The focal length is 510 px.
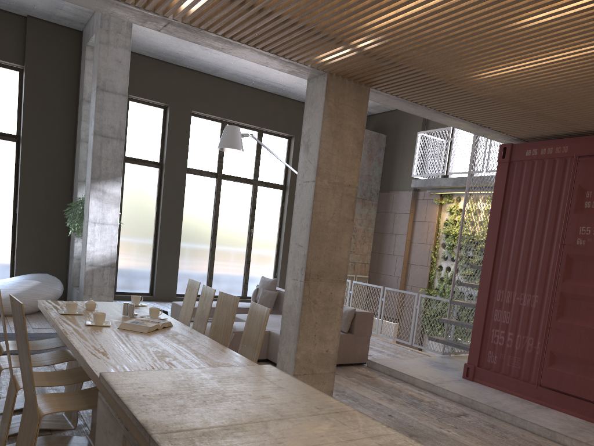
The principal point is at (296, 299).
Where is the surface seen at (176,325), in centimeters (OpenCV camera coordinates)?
(-101, 22, 426)

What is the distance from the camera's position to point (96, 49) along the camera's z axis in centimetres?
841

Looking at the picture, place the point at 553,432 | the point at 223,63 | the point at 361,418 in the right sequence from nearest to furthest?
the point at 361,418, the point at 553,432, the point at 223,63

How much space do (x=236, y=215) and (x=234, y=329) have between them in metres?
6.26

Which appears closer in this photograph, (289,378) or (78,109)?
(289,378)

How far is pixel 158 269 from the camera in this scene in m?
11.3

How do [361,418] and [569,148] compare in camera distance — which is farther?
[569,148]

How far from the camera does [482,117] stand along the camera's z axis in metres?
5.59

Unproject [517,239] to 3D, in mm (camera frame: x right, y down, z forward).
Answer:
(2742, -747, 6320)

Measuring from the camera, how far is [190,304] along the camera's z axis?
507cm

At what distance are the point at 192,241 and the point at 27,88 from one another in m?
4.39

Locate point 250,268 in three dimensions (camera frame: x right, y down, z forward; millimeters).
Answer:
(-1178, -785, 12828)

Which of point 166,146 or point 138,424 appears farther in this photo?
point 166,146

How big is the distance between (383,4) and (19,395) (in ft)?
14.2

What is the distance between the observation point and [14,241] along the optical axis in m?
9.72

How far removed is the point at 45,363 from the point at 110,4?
2.73 metres

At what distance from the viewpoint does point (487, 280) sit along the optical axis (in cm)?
664

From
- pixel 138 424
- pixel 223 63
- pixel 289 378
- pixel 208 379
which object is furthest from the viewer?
pixel 223 63

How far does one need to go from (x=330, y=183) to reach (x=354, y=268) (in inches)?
312

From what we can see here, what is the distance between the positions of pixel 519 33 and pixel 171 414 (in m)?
3.38

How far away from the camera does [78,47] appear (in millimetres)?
9539

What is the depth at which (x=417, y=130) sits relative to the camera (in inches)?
464

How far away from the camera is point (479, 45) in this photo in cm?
377
